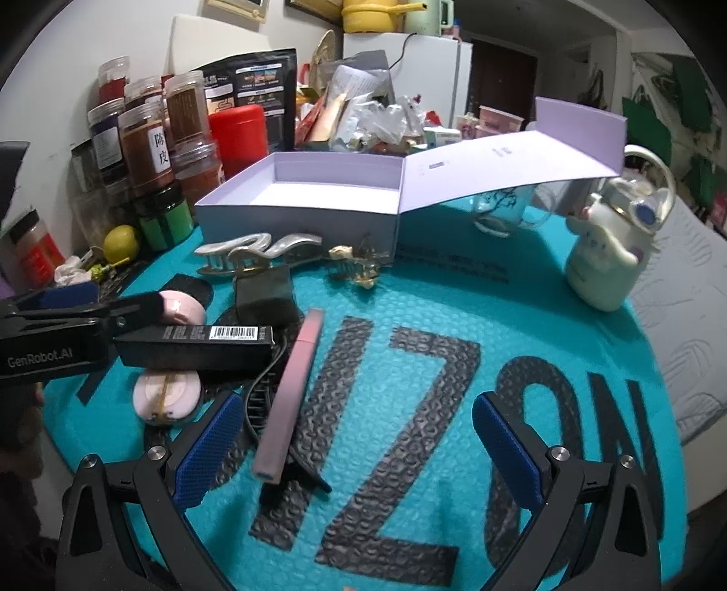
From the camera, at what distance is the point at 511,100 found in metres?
2.444

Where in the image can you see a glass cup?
(504, 205)

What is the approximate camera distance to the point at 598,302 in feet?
0.758

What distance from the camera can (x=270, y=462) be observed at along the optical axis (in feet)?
0.359

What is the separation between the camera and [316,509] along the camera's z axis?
12.1cm

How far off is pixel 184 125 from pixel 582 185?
75.4 centimetres

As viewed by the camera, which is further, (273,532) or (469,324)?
(469,324)

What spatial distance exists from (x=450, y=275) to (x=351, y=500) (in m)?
0.220

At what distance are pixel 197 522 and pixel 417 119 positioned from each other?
69.0 centimetres

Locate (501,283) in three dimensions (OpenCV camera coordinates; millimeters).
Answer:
(150, -27, 264)

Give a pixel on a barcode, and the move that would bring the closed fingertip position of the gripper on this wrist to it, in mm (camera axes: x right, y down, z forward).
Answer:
(234,333), offset (-82, -22, 40)

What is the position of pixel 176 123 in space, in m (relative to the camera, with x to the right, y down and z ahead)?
(-0.249, -0.257, 0.260)

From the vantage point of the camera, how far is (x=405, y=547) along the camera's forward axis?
0.106 m

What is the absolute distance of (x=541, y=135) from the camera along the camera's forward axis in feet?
0.898

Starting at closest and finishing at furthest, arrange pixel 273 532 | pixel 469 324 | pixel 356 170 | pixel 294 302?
1. pixel 273 532
2. pixel 294 302
3. pixel 469 324
4. pixel 356 170

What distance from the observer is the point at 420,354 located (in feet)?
0.650

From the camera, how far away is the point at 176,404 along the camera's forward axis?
0.478 feet

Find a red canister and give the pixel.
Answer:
(238, 132)

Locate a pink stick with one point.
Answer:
[291,395]

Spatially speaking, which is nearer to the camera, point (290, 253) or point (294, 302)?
point (294, 302)

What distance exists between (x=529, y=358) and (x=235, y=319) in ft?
0.807

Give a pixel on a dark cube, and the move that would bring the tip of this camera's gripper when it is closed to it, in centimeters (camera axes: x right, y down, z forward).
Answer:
(266, 296), offset (-6.6, -4.6, 6.1)

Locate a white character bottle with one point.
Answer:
[609, 258]
